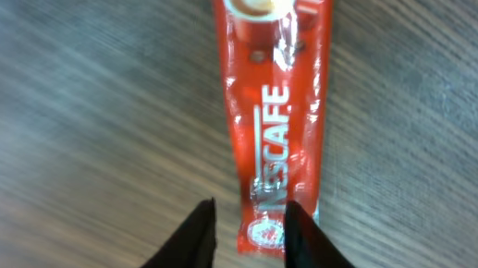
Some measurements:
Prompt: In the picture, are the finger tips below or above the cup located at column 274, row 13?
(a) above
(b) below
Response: (b) below

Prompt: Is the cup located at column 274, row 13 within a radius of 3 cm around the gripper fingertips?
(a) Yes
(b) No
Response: (b) No

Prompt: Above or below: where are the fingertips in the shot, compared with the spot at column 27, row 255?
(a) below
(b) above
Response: (b) above

